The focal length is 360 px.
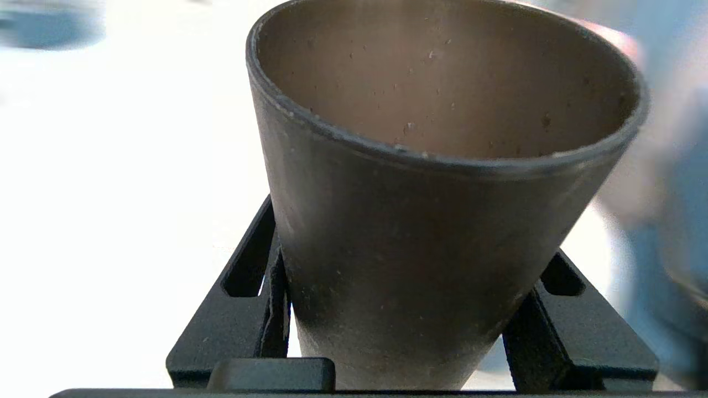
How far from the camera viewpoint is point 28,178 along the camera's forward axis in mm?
374

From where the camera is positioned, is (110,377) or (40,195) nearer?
(110,377)

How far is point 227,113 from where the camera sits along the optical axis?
50.9 centimetres

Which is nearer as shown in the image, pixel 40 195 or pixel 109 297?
pixel 109 297

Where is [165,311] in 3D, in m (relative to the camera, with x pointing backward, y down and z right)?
(-0.280, 0.084, -0.147)

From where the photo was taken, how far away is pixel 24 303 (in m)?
0.274

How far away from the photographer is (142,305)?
28.2cm

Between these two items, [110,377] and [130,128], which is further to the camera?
[130,128]

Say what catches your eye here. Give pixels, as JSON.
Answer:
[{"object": "cup", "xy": [431, 231]}]

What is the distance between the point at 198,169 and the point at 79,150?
14.3cm

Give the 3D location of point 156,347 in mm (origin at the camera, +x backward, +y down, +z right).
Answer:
(-259, 104, -143)

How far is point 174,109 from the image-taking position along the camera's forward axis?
0.503 m

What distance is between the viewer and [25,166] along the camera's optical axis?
386 millimetres

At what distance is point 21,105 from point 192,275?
0.395 m

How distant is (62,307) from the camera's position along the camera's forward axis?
0.899 feet

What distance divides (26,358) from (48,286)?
0.200ft

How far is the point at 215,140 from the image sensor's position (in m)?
0.459

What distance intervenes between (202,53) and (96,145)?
31.0 cm
